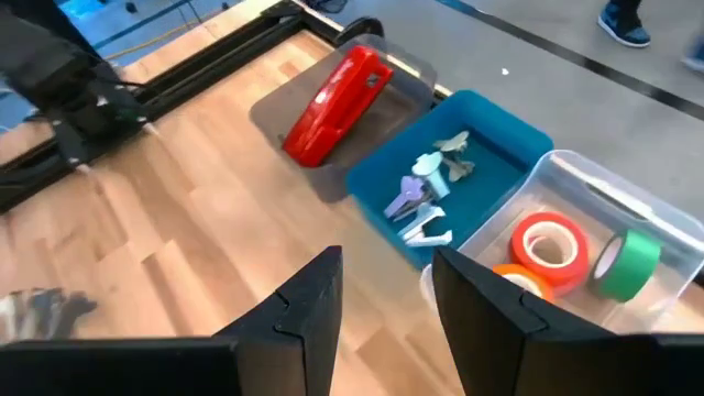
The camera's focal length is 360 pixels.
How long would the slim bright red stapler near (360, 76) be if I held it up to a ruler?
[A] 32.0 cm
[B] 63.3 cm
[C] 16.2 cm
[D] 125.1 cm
C

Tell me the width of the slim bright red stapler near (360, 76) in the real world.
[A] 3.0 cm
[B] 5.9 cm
B

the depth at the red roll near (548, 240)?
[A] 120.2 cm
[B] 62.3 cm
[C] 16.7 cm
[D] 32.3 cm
D

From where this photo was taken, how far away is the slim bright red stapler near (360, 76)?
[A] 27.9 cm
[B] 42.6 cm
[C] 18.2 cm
B

